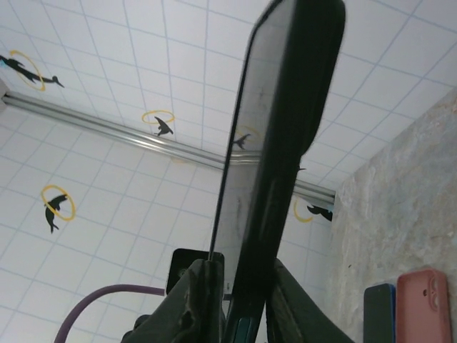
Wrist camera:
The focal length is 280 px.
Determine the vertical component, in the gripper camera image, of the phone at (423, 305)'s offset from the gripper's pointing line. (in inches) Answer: 8.1 in down
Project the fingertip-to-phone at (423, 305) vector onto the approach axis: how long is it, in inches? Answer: 6.0 in
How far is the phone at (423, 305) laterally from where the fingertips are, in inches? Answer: 8.6 in right
